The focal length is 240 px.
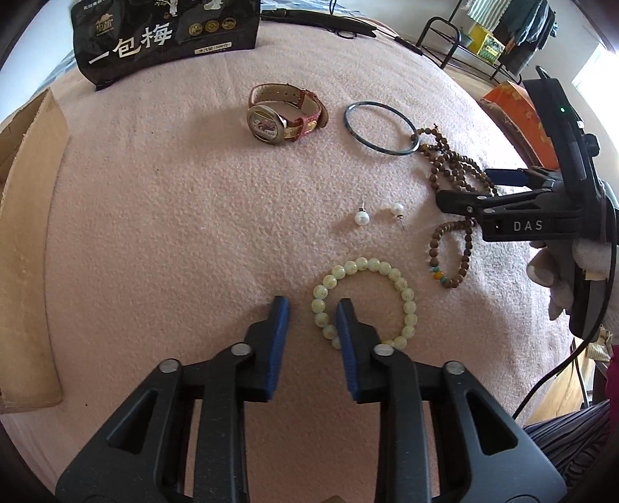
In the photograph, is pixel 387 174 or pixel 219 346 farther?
pixel 387 174

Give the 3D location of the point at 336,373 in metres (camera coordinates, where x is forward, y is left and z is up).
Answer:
(0.111, -0.013, -0.068)

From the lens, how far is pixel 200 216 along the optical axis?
0.419 feet

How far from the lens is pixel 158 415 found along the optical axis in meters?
0.04

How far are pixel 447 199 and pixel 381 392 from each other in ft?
0.50

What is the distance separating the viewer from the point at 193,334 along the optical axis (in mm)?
105

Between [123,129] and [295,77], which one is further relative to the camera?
[295,77]

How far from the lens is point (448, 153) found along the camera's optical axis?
183 millimetres

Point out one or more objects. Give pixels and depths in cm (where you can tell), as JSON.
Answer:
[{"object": "pale bead bracelet", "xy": [363, 302]}, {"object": "cardboard box", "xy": [27, 231]}, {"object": "black bag", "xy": [162, 35]}, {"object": "watch", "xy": [284, 114]}, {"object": "pink blanket", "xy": [174, 216], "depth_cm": 12.4}, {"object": "bangle", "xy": [381, 128]}]

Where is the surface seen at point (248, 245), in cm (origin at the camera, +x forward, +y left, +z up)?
(12.7, 3.3, -0.1)

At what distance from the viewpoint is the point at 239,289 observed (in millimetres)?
118

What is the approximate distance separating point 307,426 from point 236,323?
0.07 meters

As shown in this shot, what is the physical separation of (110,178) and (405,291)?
21.8 centimetres

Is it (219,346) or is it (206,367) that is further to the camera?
(219,346)

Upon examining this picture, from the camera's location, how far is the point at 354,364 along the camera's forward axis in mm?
73

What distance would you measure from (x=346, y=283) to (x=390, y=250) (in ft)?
0.12

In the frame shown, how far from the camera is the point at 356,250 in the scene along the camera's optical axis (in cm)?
13.9

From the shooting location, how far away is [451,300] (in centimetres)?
14.0
